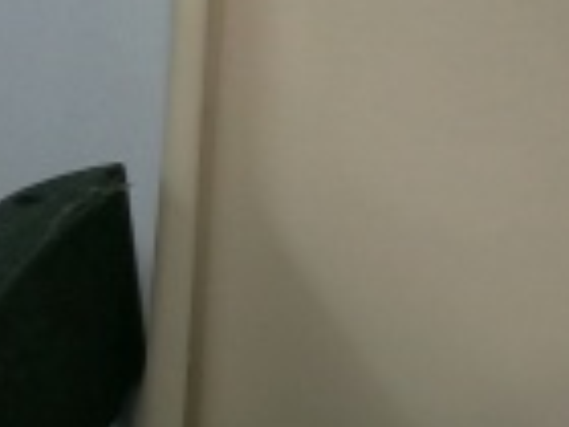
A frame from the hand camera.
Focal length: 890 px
the spot at (46, 343) range from camera = 0.076 m.
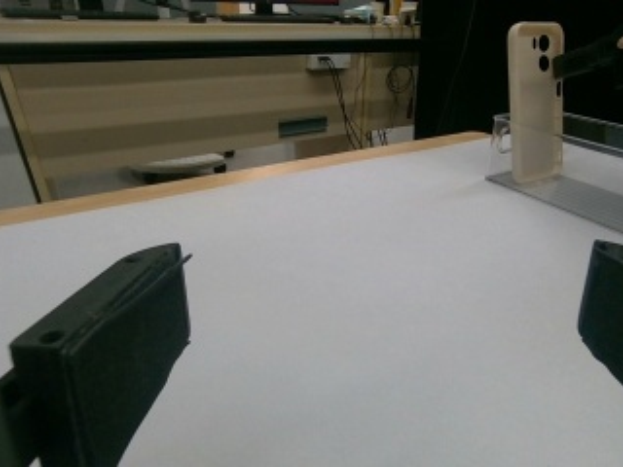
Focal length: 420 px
the spot at (4, 51) range from camera = 0.901 m.
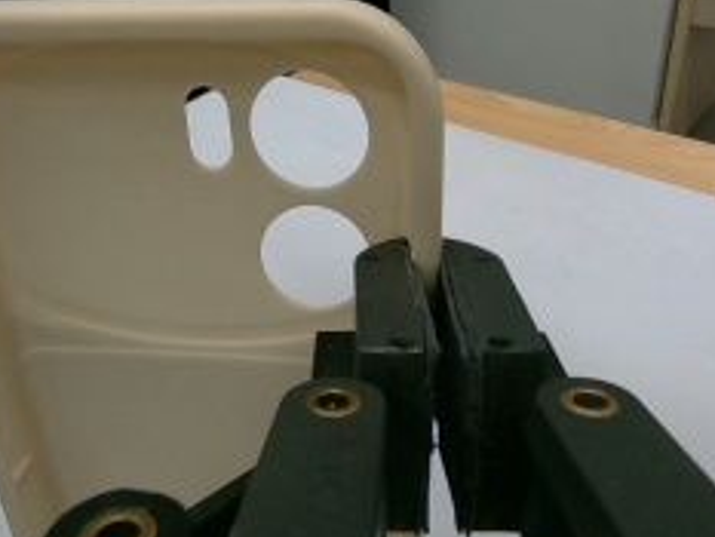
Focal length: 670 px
the spot at (704, 96) range from camera = 1.599 m.
